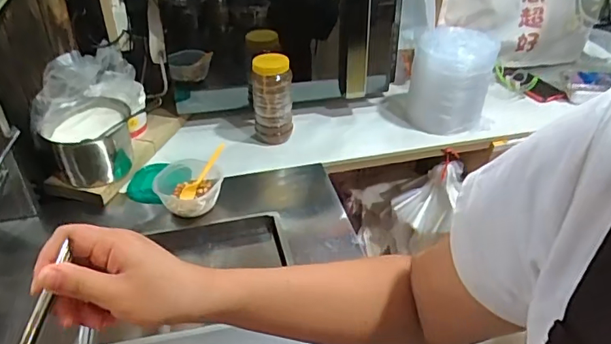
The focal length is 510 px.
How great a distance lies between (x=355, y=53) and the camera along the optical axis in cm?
116.3

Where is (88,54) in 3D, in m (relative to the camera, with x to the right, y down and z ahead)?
(-0.421, -0.228, 0.948)

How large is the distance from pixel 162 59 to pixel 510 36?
841 millimetres

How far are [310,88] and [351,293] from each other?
2.826 ft

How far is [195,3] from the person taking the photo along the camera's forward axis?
5.567 feet

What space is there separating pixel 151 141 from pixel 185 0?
36.33 inches

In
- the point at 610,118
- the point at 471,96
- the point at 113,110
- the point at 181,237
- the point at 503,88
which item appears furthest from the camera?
the point at 503,88

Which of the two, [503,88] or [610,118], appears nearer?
[610,118]

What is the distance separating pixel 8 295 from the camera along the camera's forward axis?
81.0cm

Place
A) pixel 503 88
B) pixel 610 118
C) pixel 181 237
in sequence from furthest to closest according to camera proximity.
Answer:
pixel 503 88 > pixel 181 237 > pixel 610 118

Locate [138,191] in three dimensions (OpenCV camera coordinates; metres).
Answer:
(-0.308, 0.036, 0.913)

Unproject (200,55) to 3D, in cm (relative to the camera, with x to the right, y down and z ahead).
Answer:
(-28.6, -31.7, 134.9)

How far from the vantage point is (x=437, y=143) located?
1073mm

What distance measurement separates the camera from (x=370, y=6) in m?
1.065

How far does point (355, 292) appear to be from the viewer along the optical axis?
0.395m

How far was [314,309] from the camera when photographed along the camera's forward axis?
38.3cm

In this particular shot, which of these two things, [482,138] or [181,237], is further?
[482,138]

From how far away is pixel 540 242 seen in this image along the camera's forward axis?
0.273 m

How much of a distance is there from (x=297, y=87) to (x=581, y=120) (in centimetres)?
95.5

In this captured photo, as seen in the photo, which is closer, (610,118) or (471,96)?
(610,118)

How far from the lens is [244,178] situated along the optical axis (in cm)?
96.8

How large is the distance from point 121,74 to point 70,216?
0.310 meters

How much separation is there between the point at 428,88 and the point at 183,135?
1.708 feet
